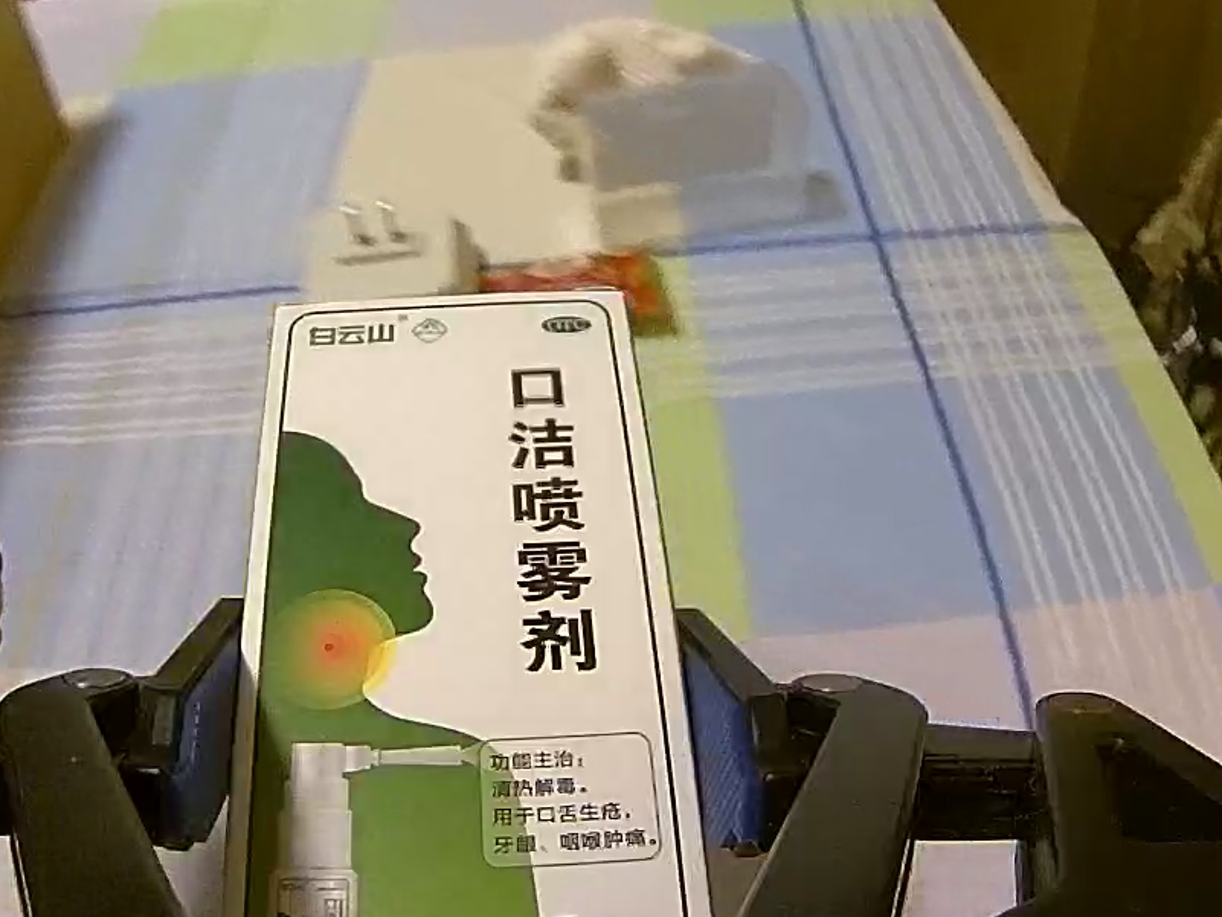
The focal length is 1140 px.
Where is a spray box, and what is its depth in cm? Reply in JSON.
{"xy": [458, 737], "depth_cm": 11.5}
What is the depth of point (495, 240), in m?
0.45
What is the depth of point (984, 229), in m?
0.41
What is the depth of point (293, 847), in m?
0.11
